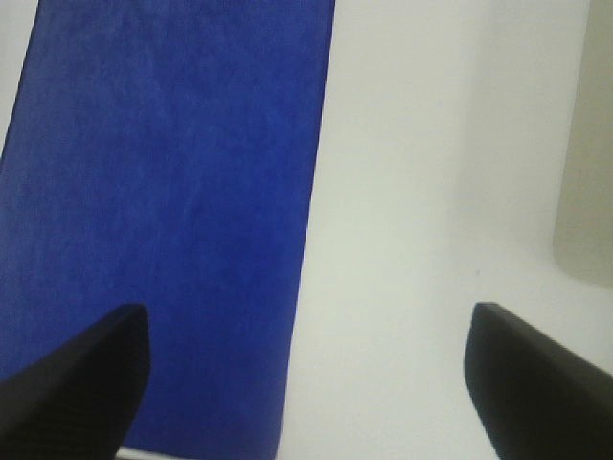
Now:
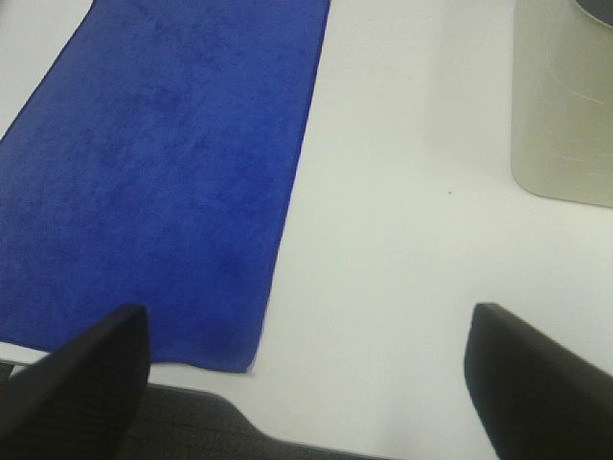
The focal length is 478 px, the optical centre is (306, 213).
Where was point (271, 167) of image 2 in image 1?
[277, 237]
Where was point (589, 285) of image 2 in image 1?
out of view
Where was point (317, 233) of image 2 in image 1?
[328, 321]
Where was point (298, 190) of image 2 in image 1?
[307, 266]
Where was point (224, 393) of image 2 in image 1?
out of view
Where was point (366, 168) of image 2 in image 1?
[381, 237]
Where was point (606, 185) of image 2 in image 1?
out of view
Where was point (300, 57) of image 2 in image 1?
[303, 70]
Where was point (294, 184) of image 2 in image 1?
[303, 259]
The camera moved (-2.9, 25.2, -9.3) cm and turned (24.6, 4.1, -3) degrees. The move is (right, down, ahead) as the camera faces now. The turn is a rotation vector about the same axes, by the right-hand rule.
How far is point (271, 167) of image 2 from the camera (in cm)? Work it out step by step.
Same point in image 1: (277, 237)
Lens distortion: small
Corrected for the turn = (277, 237) rotated by (-24.6, -4.1, 3) degrees = (229, 460)
Parallax in y = 460 - 167 = 293 px
Pixels from centre = 460 - 213 = 247 px
Depth = (focal length * move down - pixels from centre * move ahead) / parallax = (478 * 25.2 - 247 * (-9.3)) / 293 = (12045.6 - (-2297.1)) / 293 = 14342.7 / 293 = 49.0 cm
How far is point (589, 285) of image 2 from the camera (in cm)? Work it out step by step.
Same point in image 1: out of view, so can't triangulate
Depth ~ 41.2 cm
